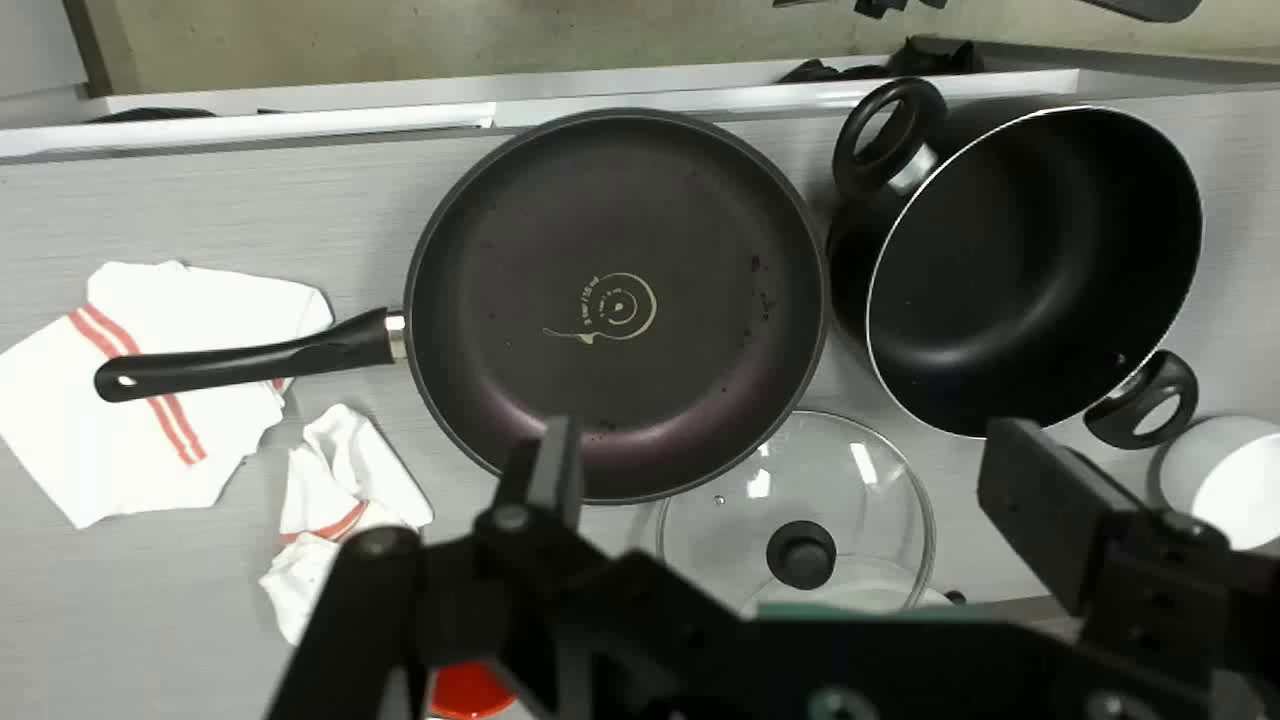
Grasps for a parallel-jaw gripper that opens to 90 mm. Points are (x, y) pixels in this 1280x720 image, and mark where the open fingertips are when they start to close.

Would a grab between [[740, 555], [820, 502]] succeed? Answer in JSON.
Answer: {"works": false, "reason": "slips"}

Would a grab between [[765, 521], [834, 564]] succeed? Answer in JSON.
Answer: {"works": true}

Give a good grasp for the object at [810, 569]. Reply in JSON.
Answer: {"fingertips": [[755, 564], [838, 525]]}

